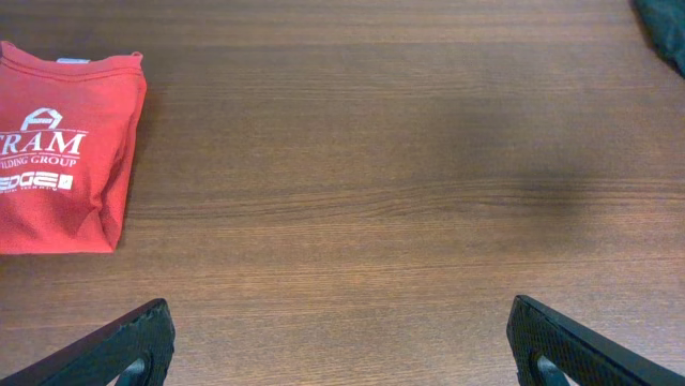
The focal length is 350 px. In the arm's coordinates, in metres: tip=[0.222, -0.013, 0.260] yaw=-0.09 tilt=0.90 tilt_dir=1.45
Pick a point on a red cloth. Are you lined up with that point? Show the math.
Red cloth: at (70, 103)
Where the gripper would land if lowered vertically: (330, 346)
Offset right in the picture ≈ -0.297 m
Offset up in the picture ≈ 0.244 m
Picture right, in the arm's axes = (cos(yaw), sin(yaw)) = (cos(-0.09), sin(-0.09)) = (0.996, -0.090)
Picture up, in the arm's axes = (-sin(yaw), cos(yaw)) = (0.090, 0.996)
Move = offset right × picture right + offset up × picture up = -0.297 × (0.996, -0.090) + 0.244 × (0.090, 0.996) = (-0.274, 0.270) m
Goal = tip + move = (0.222, -0.013) + (-0.274, 0.270) = (-0.052, 0.257) m
Distance to move = √((-0.274)² + 0.270²) = 0.385 m
Lined up (within 0.02 m)? 0.385 ≥ 0.02, so no
